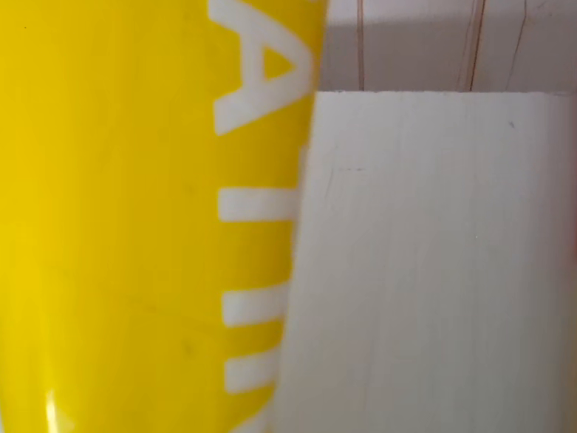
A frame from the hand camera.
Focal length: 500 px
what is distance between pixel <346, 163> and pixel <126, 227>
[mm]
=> 164 mm
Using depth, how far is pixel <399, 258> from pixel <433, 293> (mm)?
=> 14 mm
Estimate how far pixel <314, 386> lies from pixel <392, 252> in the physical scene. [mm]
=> 50 mm
